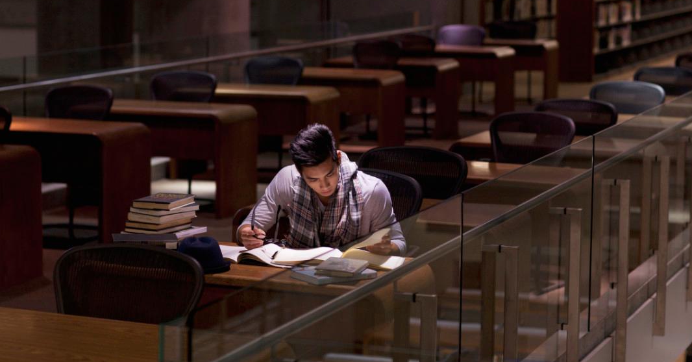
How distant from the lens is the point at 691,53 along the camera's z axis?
37.5 feet

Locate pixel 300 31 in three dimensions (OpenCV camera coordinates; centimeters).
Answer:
(-50, -166, 1205)

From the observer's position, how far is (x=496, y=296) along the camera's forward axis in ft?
11.8

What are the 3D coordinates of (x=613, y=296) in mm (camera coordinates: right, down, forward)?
(1244, 540, 5035)

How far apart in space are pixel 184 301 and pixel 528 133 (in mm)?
3520

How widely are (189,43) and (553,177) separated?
259 inches

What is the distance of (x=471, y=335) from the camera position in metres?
3.44

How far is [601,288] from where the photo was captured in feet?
16.1

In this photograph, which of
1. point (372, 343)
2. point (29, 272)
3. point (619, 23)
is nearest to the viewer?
point (372, 343)

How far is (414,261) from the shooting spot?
2833mm

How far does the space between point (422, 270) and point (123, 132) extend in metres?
4.30

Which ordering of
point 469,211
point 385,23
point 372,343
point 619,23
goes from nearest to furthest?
point 372,343 < point 469,211 < point 385,23 < point 619,23

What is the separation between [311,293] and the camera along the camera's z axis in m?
2.40

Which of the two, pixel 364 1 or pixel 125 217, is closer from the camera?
pixel 125 217

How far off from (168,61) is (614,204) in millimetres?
5761

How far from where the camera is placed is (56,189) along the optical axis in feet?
27.0

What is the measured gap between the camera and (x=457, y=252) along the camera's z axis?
3.13m

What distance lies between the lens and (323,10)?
48.3ft

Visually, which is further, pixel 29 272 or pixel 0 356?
pixel 29 272

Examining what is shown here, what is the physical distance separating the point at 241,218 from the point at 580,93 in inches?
490

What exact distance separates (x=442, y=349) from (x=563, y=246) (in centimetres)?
135

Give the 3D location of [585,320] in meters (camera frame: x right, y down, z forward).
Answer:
(1.05, 0.61, 4.73)

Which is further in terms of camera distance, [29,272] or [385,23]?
[385,23]
